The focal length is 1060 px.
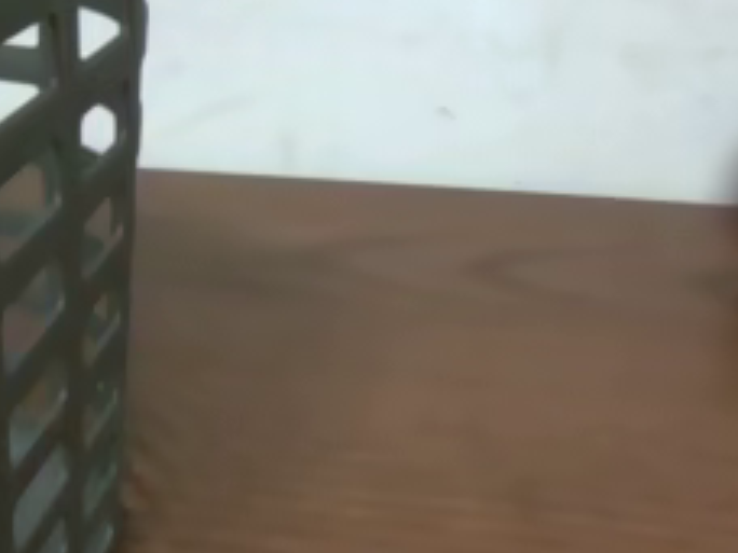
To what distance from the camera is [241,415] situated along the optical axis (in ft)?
1.37

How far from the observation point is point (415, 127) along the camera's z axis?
0.61 metres

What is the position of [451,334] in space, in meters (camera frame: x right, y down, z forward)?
(0.037, 0.027, 0.477)

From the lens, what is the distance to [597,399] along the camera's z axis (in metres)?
0.44

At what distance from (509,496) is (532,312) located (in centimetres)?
13.8

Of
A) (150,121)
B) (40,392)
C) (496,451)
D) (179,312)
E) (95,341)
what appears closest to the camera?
(40,392)

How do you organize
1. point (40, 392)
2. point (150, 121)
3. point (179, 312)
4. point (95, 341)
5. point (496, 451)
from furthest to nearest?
1. point (150, 121)
2. point (179, 312)
3. point (496, 451)
4. point (95, 341)
5. point (40, 392)

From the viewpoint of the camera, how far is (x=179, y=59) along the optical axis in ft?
1.97

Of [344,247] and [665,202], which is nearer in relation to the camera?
[344,247]

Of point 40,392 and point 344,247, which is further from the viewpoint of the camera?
point 344,247

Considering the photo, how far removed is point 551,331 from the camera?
1.590ft

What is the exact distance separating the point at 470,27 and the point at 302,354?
22.7cm

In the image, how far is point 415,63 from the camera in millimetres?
595

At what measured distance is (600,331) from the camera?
0.49 metres

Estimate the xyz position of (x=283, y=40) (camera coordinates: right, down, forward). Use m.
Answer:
(-0.047, -0.129, 0.592)

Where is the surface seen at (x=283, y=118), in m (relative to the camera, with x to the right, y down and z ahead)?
(-0.049, -0.090, 0.613)

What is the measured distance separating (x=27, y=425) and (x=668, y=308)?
1.184ft

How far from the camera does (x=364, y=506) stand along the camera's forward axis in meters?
0.37

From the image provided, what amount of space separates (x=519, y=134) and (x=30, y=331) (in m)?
0.44

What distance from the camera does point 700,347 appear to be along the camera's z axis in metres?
0.48

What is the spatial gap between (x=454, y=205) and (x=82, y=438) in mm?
387

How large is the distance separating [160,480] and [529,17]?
33.5 centimetres

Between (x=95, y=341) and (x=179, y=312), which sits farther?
(x=179, y=312)
